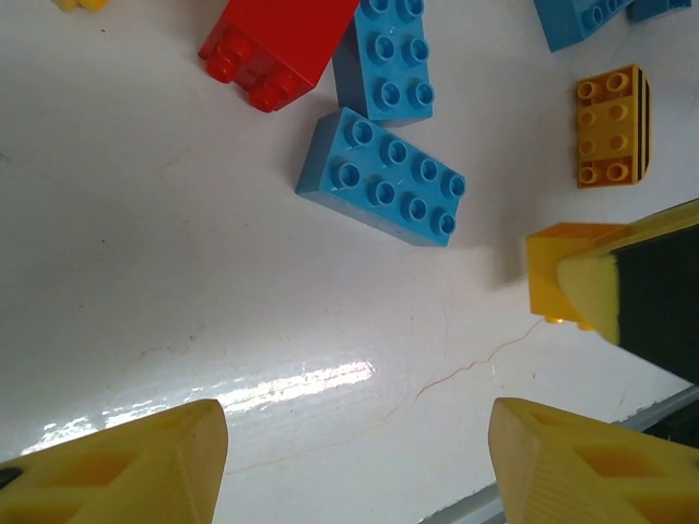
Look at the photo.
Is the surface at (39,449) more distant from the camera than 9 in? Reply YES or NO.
NO
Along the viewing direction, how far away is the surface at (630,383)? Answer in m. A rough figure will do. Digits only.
0.31
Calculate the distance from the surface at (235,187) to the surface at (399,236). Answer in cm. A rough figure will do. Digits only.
7
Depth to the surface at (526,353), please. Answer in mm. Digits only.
240
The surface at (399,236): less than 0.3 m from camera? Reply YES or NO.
YES
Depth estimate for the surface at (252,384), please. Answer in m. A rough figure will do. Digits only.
0.16
